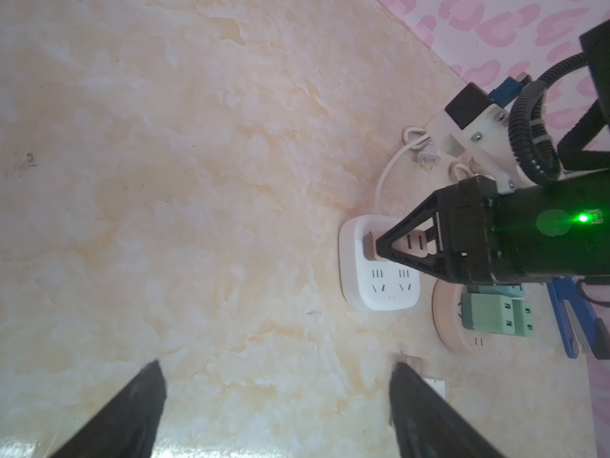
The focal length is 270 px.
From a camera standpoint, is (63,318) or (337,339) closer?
(63,318)

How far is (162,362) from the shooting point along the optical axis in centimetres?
20.4

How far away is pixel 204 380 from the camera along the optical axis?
0.219 metres

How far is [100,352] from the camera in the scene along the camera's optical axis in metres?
0.183

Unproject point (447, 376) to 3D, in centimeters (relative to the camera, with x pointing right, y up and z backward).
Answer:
(18.5, -18.0, -38.5)

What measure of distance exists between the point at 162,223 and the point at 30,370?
0.405ft

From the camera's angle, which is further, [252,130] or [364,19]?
[364,19]

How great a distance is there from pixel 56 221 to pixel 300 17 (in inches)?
13.86

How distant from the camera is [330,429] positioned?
276 mm

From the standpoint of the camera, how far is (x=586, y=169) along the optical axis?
184 mm

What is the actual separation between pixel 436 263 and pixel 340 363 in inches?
5.77

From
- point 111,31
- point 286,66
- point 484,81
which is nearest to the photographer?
point 111,31

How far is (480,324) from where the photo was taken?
1.163 ft

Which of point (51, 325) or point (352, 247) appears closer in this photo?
point (51, 325)

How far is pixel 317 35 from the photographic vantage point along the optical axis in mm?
362

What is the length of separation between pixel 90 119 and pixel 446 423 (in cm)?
27.7

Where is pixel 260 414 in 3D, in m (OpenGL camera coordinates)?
(-0.040, -0.154, -0.240)

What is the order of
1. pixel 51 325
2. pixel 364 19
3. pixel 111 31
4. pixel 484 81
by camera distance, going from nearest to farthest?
pixel 51 325 < pixel 111 31 < pixel 364 19 < pixel 484 81

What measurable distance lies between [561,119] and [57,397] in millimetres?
927

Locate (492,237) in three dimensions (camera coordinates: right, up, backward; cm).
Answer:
(12.1, -0.5, -19.3)

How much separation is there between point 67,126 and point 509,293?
1.582ft

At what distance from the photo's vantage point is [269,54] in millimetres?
312

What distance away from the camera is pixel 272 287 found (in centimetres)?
26.6
